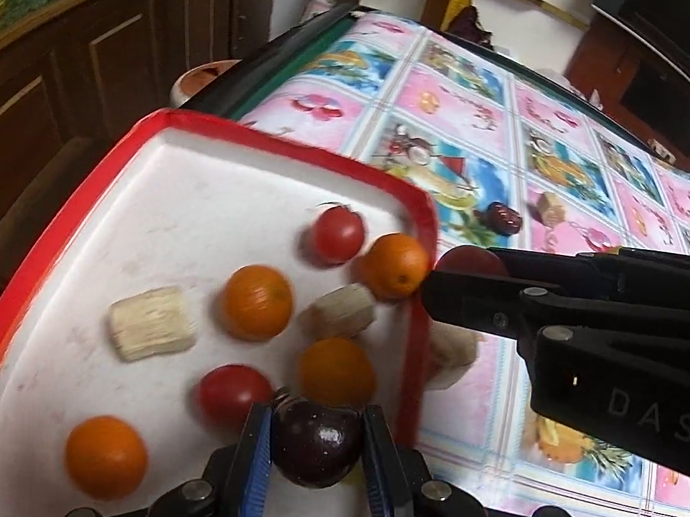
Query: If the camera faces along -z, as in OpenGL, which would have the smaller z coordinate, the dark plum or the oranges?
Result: The oranges.
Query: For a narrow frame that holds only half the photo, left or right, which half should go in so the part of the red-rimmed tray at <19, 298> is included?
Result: Left.
